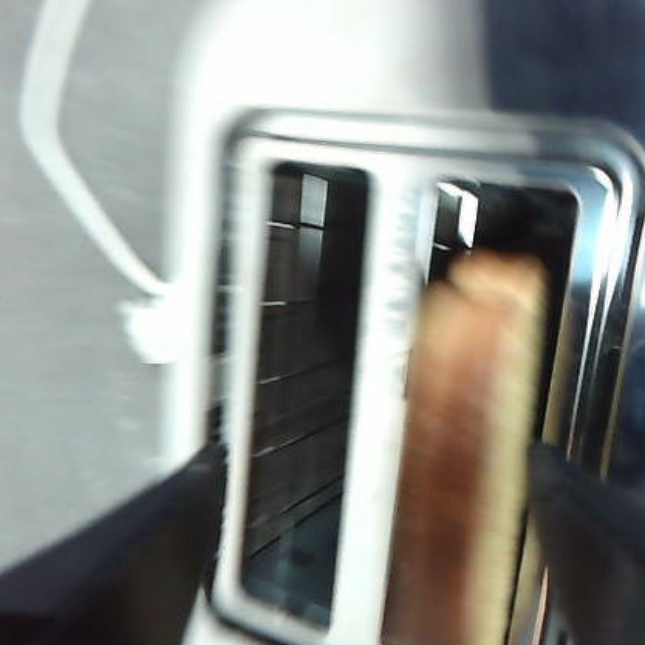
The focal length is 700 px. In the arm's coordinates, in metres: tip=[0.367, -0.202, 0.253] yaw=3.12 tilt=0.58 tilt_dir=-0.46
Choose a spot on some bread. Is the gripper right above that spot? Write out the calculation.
Bread: pixel (470, 446)
Going straight down, the gripper lands at: (488, 402)
Offset right in the picture ≈ -0.005 m
Offset up in the picture ≈ -0.013 m
Picture right, in the arm's axes = (cos(yaw), sin(yaw)) = (cos(3.12), sin(3.12)) = (-1.000, 0.022)
Picture up, in the arm's axes = (-sin(yaw), cos(yaw)) = (-0.022, -1.000)
Move = offset right × picture right + offset up × picture up = -0.005 × (-1.000, 0.022) + (-0.013) × (-0.022, -1.000) = (0.005, 0.013) m
New position = tip + move = (0.367, -0.202) + (0.005, 0.013) = (0.372, -0.189) m
Length of the move = √(0.005² + 0.013²) = 0.014 m
Lined up (within 0.02 m)? 0.014 < 0.02, so yes
